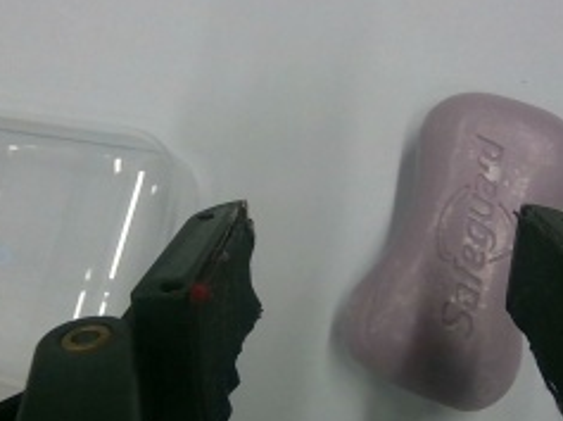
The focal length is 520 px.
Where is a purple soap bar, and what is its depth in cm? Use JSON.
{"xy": [428, 329], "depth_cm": 13.8}
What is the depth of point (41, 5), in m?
0.220
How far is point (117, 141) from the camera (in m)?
0.199
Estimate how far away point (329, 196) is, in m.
0.183
